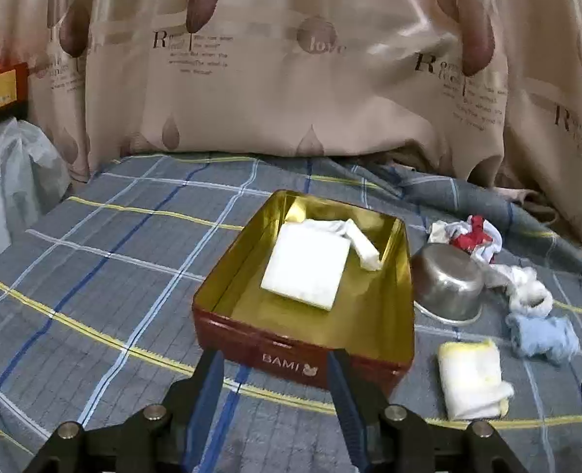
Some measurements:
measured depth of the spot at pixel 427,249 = 34.6 centimetres
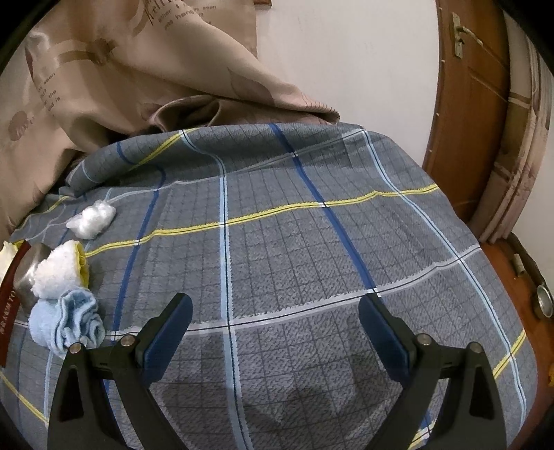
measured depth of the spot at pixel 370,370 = 9.9 centimetres
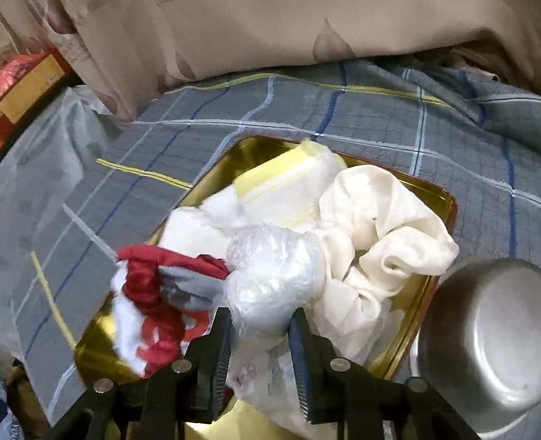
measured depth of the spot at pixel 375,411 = 5.2 centimetres
